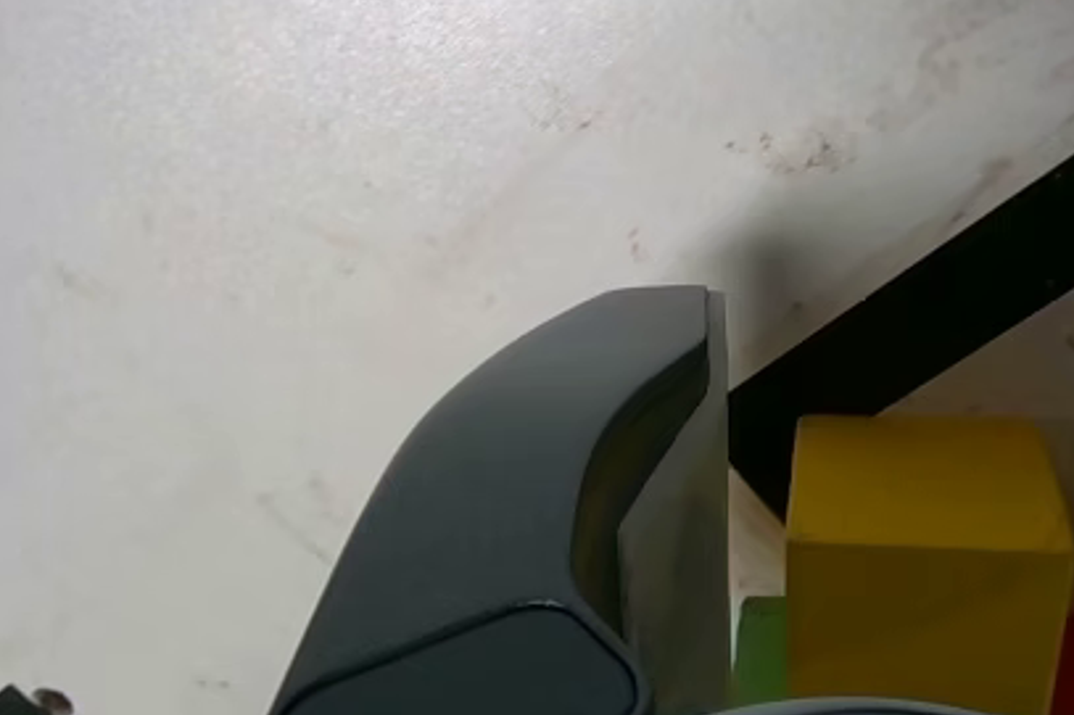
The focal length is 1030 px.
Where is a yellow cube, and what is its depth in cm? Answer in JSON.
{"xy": [927, 558], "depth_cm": 13.9}
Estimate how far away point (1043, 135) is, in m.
0.154
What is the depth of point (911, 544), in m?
0.140
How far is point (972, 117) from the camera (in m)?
0.154
